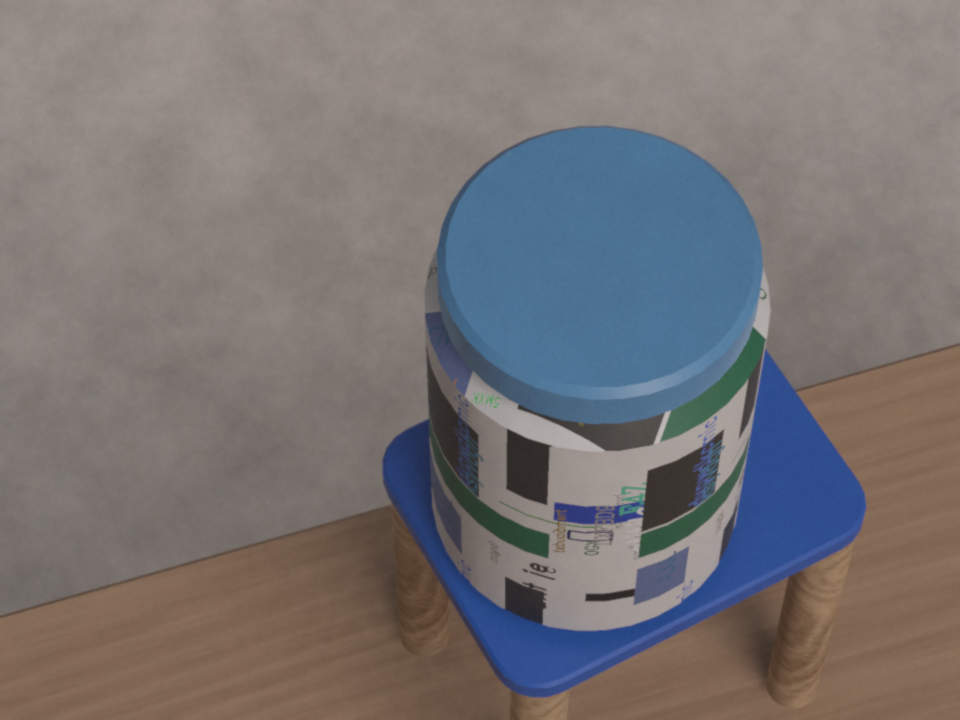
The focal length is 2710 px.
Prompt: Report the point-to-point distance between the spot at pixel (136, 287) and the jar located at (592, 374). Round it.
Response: 104 centimeters

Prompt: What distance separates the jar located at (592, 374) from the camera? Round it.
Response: 60 centimeters

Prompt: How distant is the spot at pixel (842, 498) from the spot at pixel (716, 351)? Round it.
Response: 13 centimeters

